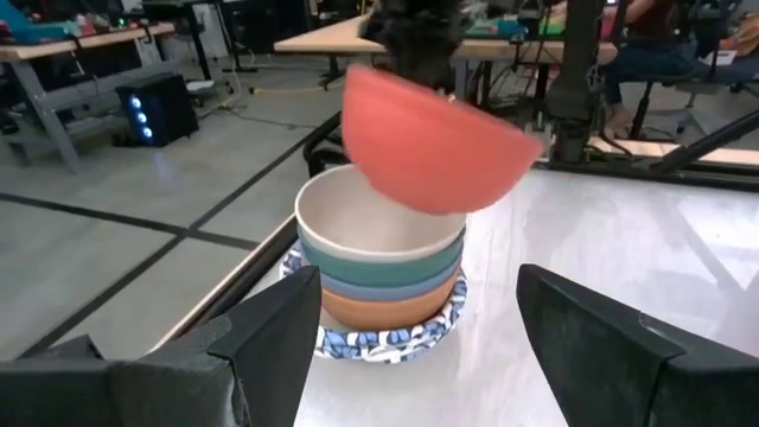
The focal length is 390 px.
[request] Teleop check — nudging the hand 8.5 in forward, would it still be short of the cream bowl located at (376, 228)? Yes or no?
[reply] yes
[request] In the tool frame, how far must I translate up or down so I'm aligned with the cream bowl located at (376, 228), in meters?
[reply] down: 0.097 m
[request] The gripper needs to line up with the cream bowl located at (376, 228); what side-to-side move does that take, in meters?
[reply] left: 0.019 m
